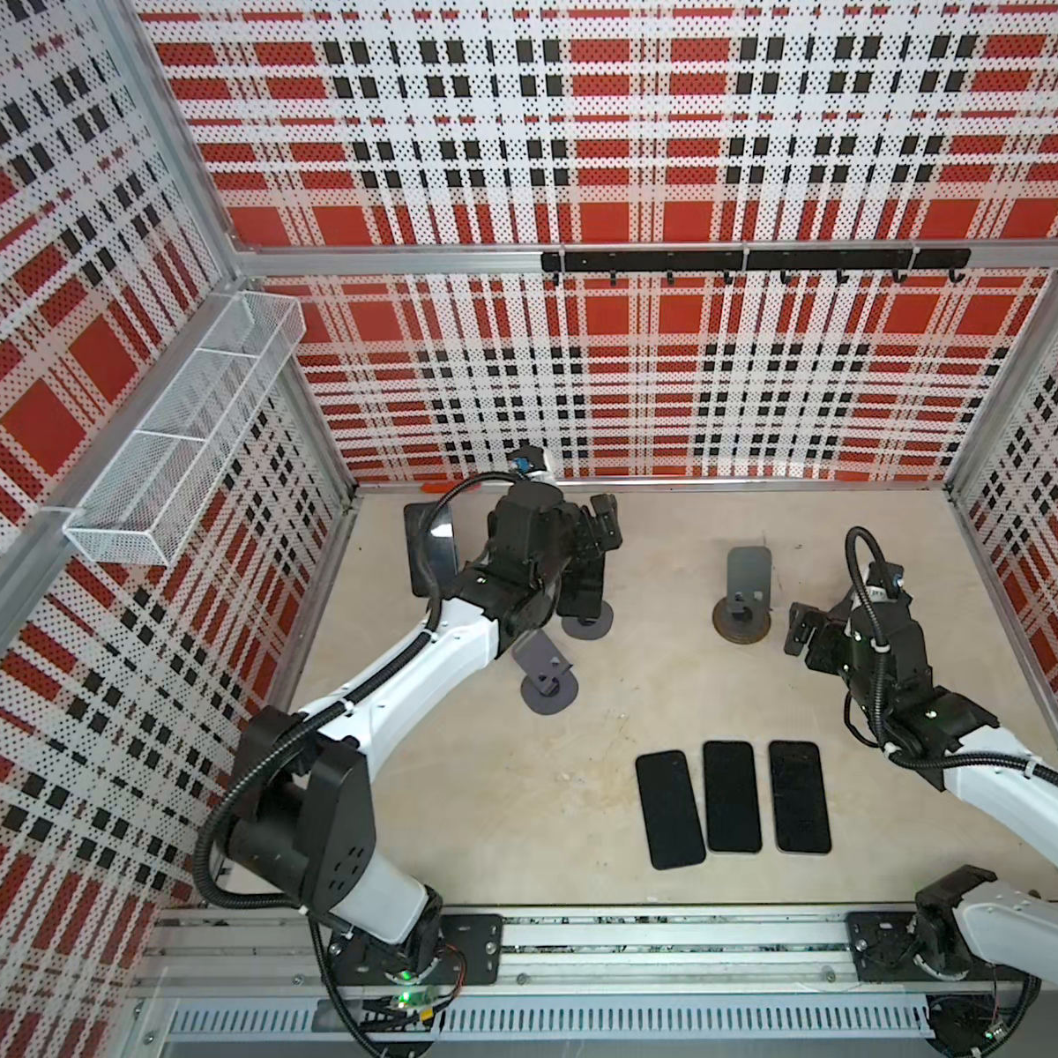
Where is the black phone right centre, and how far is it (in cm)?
(730, 769), 87.7 cm
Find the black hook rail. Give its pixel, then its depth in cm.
(669, 261), 89.7 cm
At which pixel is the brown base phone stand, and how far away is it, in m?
(744, 615), 1.030 m
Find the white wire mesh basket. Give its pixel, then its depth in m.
(253, 337), 0.912 m
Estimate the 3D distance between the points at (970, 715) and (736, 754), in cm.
36.0
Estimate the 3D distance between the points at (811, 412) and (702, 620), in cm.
44.3
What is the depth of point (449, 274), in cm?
95.0
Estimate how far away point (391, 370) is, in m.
1.078
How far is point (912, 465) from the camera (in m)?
1.237
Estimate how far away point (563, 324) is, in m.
1.021
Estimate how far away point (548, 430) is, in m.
1.197
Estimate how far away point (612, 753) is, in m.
0.904
